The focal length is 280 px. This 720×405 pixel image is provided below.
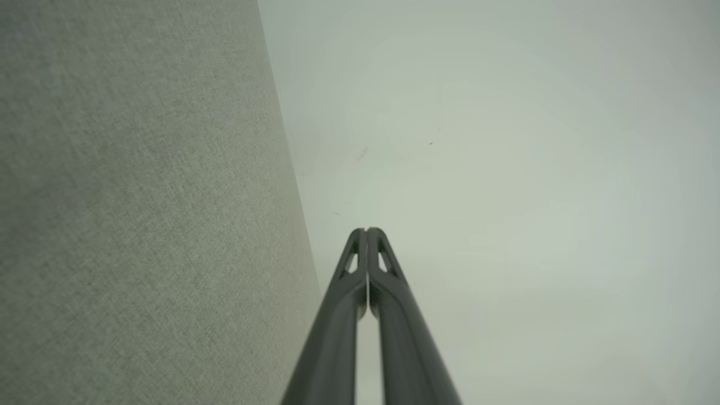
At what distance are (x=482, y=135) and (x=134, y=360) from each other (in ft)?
1.938

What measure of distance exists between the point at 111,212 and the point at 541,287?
0.839 metres

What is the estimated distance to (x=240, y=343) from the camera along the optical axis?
19.8cm

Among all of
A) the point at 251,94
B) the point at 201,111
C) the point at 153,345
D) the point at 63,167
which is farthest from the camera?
the point at 251,94

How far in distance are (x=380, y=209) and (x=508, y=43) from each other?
0.409 metres

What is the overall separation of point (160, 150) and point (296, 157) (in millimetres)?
471

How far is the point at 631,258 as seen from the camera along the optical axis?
622mm

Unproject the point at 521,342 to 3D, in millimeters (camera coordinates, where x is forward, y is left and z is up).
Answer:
(775, -467, -430)

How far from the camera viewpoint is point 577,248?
629mm

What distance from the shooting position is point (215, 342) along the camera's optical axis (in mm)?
174

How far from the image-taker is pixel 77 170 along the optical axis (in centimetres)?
10.6

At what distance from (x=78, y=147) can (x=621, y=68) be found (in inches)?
28.49

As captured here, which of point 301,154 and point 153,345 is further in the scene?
point 301,154

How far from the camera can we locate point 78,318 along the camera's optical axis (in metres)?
0.102

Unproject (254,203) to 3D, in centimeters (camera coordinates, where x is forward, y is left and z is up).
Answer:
(23.4, 9.0, -0.9)

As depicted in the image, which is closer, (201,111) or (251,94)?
(201,111)

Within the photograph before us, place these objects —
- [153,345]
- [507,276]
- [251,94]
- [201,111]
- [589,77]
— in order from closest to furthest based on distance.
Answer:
[153,345], [201,111], [251,94], [589,77], [507,276]

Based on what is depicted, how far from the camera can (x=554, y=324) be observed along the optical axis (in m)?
0.731

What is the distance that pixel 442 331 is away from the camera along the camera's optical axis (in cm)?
79.5

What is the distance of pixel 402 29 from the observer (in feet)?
1.589

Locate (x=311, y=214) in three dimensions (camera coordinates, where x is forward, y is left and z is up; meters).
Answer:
(0.666, 0.117, -0.049)

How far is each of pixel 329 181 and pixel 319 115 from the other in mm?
150
